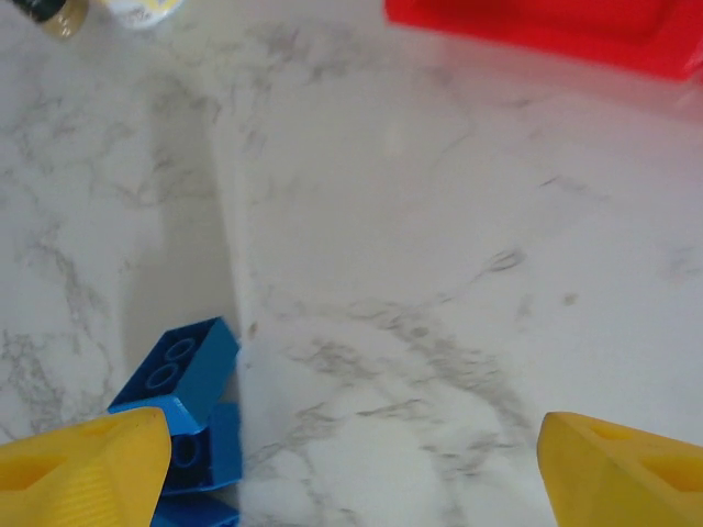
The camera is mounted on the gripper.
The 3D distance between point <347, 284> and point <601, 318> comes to 100 millimetres.
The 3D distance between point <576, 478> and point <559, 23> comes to 149 millimetres.
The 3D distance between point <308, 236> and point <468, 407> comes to 103 millimetres.
